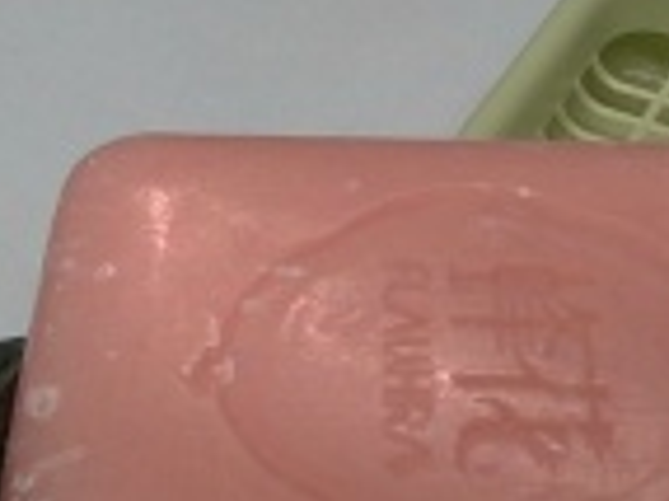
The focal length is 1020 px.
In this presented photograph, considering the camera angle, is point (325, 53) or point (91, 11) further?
point (91, 11)

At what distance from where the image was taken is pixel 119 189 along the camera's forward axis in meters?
0.089

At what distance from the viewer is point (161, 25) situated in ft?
0.963

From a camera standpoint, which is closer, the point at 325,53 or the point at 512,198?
the point at 512,198

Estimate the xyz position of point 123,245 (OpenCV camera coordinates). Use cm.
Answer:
(-1.7, 0.0, 8.6)

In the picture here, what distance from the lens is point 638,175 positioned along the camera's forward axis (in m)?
0.088

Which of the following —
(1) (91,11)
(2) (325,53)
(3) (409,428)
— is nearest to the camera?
(3) (409,428)

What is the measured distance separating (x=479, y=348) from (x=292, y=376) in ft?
0.048

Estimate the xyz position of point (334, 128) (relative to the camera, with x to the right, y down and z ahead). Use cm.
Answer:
(0.0, -3.0, 25.8)

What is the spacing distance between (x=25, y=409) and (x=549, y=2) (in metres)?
0.227

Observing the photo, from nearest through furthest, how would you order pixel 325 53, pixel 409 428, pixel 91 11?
pixel 409 428 < pixel 325 53 < pixel 91 11

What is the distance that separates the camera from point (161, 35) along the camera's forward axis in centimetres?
29.2

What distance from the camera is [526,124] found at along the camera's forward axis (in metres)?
0.213

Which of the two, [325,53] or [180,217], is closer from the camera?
[180,217]

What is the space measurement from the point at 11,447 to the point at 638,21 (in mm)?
192

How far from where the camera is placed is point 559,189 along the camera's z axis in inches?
3.43

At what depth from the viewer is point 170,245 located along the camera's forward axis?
0.085 metres

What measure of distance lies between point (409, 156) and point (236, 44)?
20.3cm

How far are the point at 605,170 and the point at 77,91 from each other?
0.711 ft

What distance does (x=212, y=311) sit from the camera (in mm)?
82

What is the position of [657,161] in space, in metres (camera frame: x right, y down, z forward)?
(0.028, -0.008, 0.089)

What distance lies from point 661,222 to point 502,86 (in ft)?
0.431

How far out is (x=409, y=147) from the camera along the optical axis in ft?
0.298
